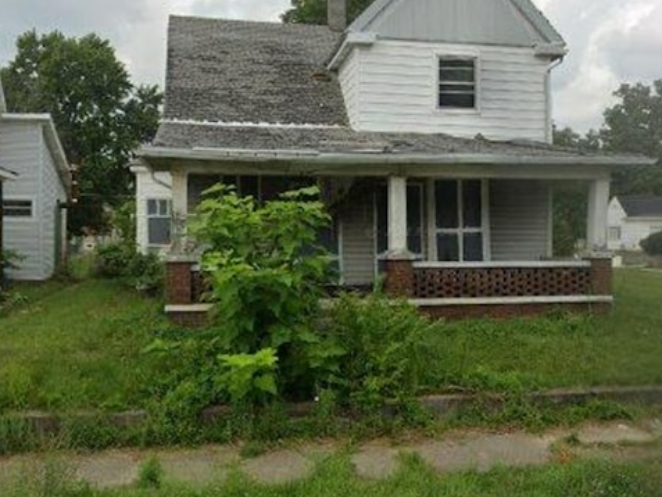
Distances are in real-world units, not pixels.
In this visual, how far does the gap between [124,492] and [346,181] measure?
9.06m

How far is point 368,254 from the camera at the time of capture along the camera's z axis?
46.5 ft

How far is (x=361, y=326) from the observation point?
7.28 m

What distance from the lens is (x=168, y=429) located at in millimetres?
6355

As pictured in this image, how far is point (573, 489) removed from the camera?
4924 millimetres

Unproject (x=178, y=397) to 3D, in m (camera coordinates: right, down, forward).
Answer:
(-1.40, 1.37, 6.66)

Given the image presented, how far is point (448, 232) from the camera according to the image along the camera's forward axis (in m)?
14.1

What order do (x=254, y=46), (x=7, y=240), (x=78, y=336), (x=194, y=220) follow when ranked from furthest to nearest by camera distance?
(x=7, y=240), (x=254, y=46), (x=78, y=336), (x=194, y=220)

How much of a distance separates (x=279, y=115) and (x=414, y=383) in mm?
8690

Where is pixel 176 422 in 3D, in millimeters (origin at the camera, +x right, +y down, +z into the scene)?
(-1369, 1547, 6455)

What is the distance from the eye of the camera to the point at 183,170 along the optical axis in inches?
450

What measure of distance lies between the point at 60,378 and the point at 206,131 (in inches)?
262

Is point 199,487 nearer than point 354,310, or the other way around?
point 199,487

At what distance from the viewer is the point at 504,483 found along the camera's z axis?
16.8 ft

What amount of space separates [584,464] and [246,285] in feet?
10.5

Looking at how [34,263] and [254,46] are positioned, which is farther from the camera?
[34,263]

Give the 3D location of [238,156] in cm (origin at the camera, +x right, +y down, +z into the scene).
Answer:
(-143, -142, 1111)

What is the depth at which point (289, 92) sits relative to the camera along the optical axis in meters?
15.5

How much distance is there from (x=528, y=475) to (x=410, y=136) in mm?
9311

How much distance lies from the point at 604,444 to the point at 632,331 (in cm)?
457

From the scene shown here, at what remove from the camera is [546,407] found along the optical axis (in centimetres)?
707

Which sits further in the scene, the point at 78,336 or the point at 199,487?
the point at 78,336

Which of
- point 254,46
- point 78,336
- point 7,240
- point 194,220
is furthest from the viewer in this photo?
point 7,240
